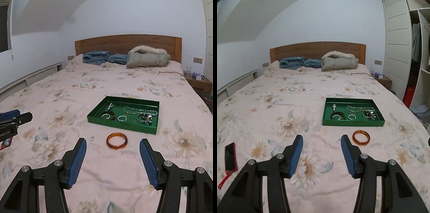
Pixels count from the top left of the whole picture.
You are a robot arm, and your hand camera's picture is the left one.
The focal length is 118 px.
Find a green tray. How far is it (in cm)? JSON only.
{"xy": [119, 125], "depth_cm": 46.5}
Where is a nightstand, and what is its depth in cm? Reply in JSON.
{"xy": [198, 82], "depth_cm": 128.4}
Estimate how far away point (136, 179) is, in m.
0.275
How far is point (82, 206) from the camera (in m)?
0.213
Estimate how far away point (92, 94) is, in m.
0.783
